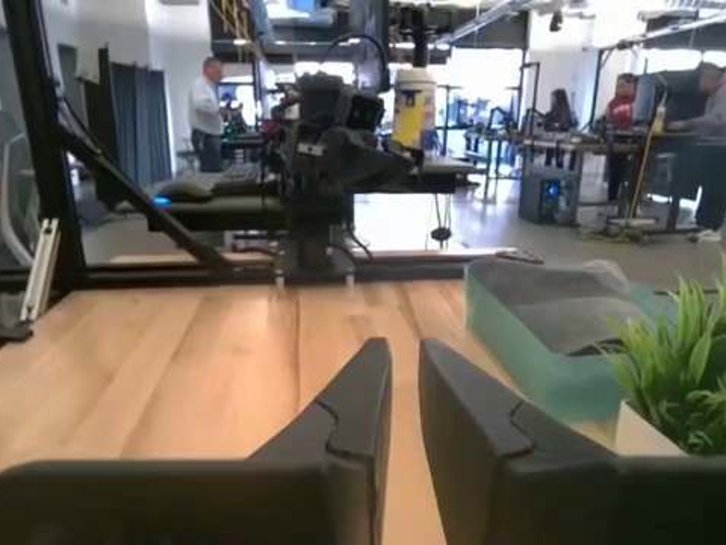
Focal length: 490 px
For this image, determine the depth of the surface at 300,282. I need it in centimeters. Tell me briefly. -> Close to 76.2 cm.
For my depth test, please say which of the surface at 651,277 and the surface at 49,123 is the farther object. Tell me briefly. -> The surface at 651,277 sits farther back.
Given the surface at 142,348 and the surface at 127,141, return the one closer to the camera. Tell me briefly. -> I'd say the surface at 142,348.
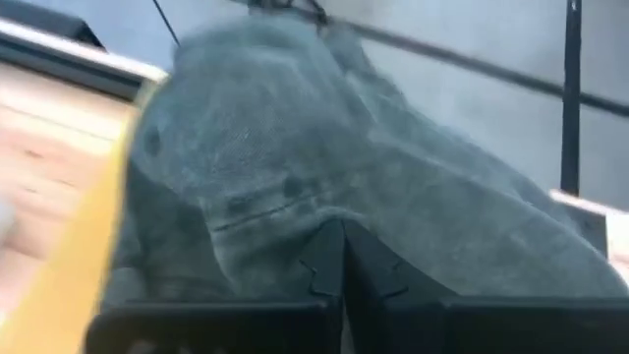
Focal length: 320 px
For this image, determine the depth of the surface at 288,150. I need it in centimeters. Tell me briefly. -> Close to 12.3 cm.
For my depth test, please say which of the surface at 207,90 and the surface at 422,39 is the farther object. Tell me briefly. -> The surface at 422,39 sits farther back.
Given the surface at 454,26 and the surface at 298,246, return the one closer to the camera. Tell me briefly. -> I'd say the surface at 298,246.
